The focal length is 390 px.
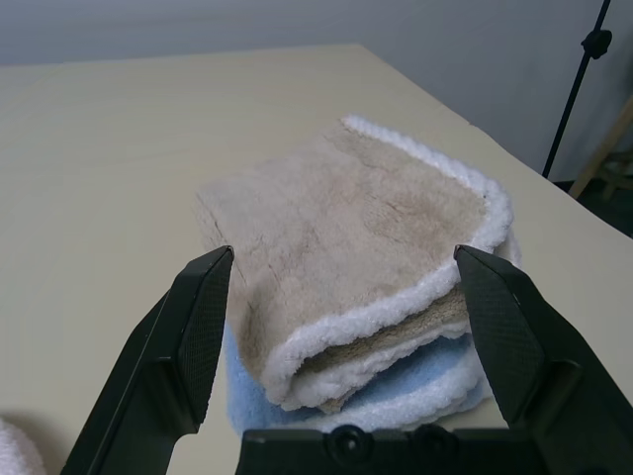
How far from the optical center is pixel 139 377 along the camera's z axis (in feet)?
0.243

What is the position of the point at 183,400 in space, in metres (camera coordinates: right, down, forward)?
(-0.028, 0.036, 0.085)

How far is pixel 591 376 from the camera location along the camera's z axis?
0.070m

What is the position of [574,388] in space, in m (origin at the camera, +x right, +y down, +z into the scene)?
(0.050, 0.029, 0.073)

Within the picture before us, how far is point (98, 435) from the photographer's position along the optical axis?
0.064m

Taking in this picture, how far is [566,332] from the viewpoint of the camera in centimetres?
8.0

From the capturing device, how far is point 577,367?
0.237 ft

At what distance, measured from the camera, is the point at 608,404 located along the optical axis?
0.066 m

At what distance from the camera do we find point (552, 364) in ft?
0.244

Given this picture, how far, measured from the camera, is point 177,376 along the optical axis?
0.264 feet

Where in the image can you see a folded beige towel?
(346, 217)
